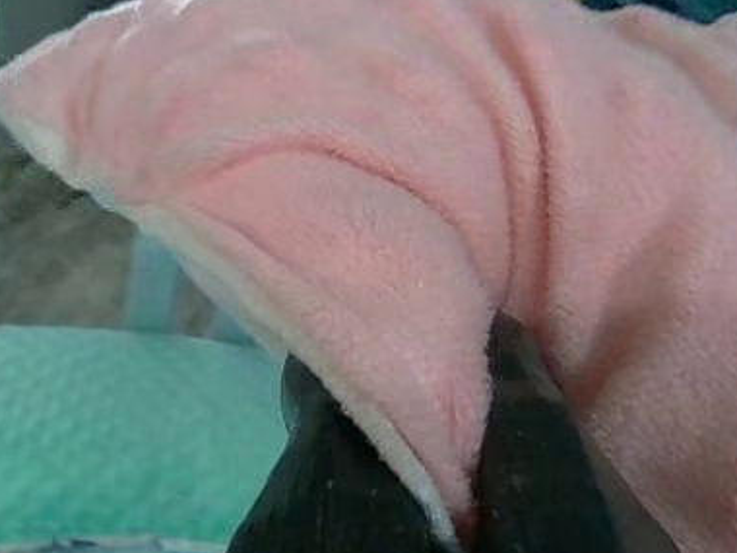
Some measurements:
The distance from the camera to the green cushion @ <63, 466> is 62.9 cm.
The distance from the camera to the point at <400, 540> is 6.0 cm.
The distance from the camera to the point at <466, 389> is 6.8 cm.
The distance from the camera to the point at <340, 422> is 6.6 cm.
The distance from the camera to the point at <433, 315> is 7.1 cm.
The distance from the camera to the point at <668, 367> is 8.9 cm.
